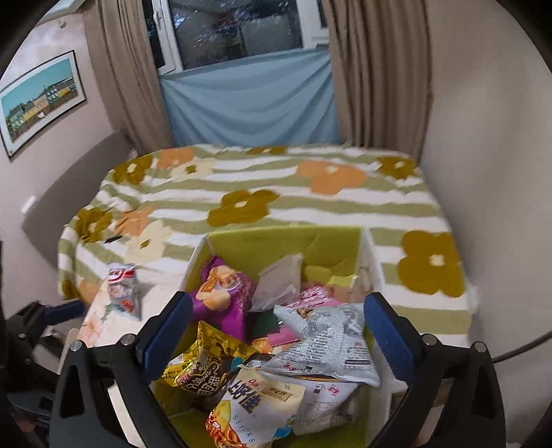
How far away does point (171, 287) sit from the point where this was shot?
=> Approx. 16 inches
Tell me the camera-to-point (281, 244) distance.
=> Approx. 13 inches
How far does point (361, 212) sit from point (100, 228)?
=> Approx. 50 inches
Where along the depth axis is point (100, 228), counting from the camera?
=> Approx. 34 inches
